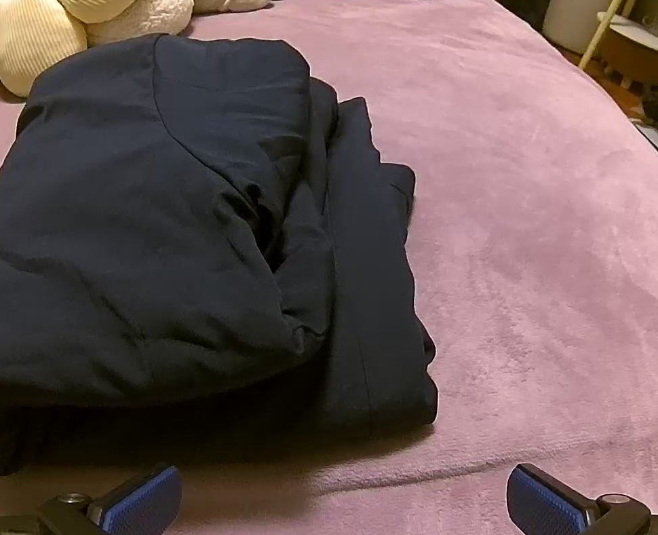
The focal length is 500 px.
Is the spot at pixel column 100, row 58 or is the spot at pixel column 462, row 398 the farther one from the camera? the spot at pixel column 100, row 58
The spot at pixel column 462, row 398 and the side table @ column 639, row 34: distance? 216.9 centimeters
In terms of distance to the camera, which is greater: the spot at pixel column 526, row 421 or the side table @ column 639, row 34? the side table @ column 639, row 34
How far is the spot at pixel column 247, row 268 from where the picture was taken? 20.6 centimeters
